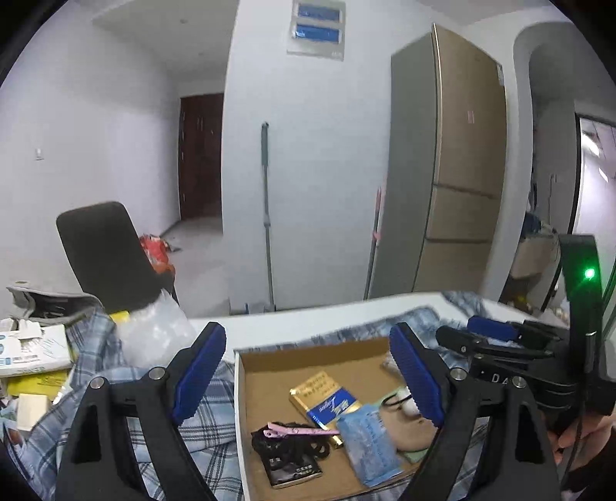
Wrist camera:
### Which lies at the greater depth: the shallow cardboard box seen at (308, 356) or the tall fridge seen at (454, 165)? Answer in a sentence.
Of the shallow cardboard box seen at (308, 356) and the tall fridge seen at (454, 165), the one farther from the camera is the tall fridge.

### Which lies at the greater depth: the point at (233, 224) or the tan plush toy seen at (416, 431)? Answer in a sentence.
Of the point at (233, 224) and the tan plush toy seen at (416, 431), the one farther from the camera is the point at (233, 224).

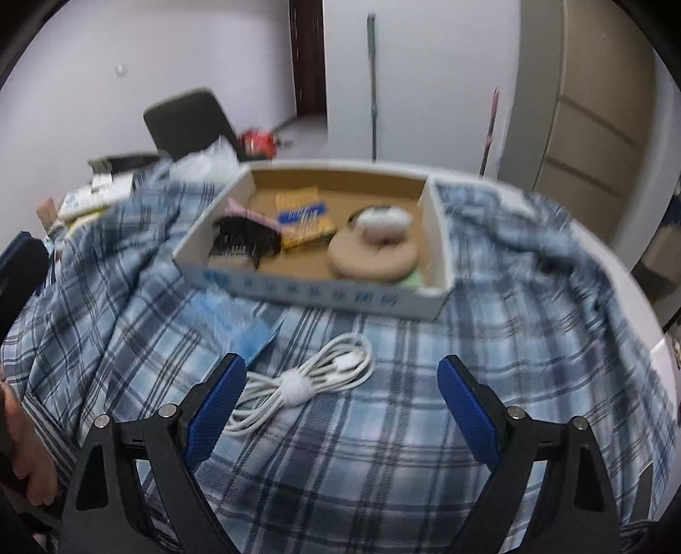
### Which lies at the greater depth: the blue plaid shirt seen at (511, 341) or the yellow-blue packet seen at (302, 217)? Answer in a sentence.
Of the blue plaid shirt seen at (511, 341) and the yellow-blue packet seen at (302, 217), the one farther from the camera is the yellow-blue packet.

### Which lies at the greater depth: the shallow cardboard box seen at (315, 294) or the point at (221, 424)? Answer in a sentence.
Of the shallow cardboard box seen at (315, 294) and the point at (221, 424), the one farther from the camera is the shallow cardboard box seen at (315, 294).

